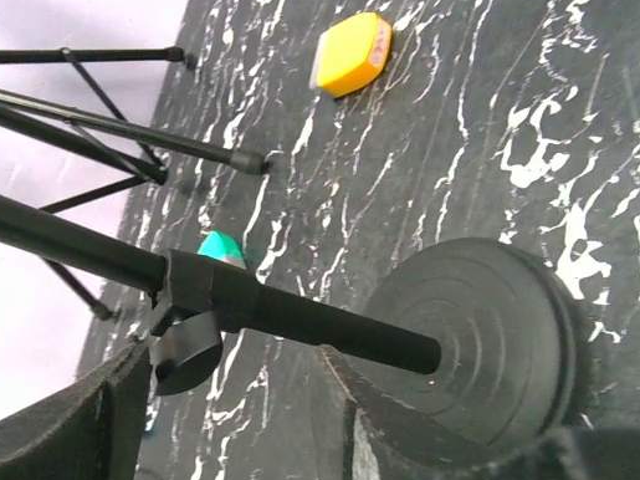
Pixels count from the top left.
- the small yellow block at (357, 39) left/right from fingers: 7.5 cm to the right
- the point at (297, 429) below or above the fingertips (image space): below
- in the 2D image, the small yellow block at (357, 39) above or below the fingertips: above
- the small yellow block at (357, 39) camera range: 33.4 cm
